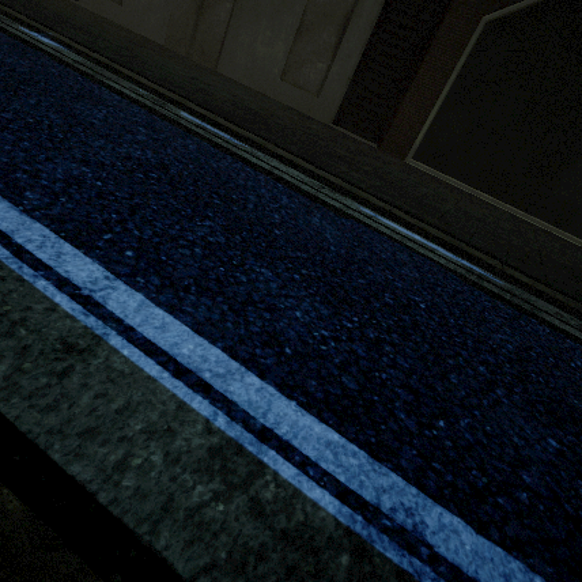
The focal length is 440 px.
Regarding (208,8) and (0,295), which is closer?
(0,295)

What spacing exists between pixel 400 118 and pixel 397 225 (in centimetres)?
545

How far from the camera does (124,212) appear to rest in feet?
7.36

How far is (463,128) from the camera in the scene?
29.2 ft

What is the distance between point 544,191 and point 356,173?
4.65m

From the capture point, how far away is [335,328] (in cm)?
210

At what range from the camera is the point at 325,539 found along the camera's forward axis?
1085 mm

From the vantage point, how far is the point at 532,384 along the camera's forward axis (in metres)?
2.48

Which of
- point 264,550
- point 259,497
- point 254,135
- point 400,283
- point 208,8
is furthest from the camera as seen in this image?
point 208,8

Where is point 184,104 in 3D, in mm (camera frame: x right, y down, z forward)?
(-1343, -2280, 5485)

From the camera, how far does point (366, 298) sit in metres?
2.57

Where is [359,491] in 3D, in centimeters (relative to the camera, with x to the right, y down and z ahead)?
(20, 60, 128)

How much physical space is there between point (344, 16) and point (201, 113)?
532 centimetres

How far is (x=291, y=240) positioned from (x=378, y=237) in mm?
1174

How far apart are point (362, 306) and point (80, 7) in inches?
502

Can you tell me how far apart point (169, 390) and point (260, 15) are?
1053 cm

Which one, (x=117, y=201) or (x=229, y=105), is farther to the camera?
(x=229, y=105)

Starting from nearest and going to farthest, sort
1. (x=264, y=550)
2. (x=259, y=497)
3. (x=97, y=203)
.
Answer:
(x=264, y=550) < (x=259, y=497) < (x=97, y=203)

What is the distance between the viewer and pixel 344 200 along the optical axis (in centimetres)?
450

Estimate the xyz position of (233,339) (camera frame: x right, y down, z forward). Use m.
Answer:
(-0.23, 0.19, 1.67)

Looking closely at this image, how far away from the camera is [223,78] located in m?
9.78

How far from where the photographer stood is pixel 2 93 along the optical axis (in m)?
3.11

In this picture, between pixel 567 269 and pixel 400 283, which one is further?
pixel 567 269
